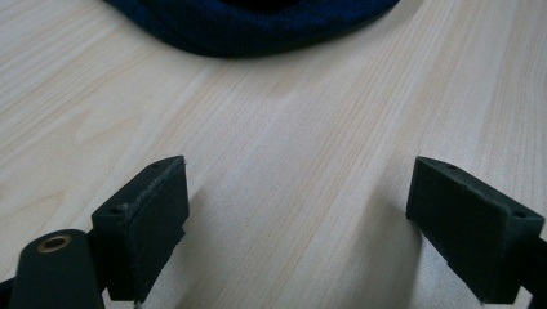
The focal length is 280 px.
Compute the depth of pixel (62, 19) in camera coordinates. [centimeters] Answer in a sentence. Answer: In this image, the depth of pixel (62, 19) is roughly 15.5 centimeters.
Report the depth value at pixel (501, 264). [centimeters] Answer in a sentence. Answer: Relative to the camera, pixel (501, 264) sits at a depth of 6.1 centimeters.
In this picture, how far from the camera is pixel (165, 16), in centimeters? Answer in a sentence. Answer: In camera coordinates, pixel (165, 16) has a depth of 14.1 centimeters.
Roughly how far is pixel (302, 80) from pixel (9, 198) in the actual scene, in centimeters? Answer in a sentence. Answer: The vector from pixel (302, 80) to pixel (9, 198) has a length of 13.1 centimeters.
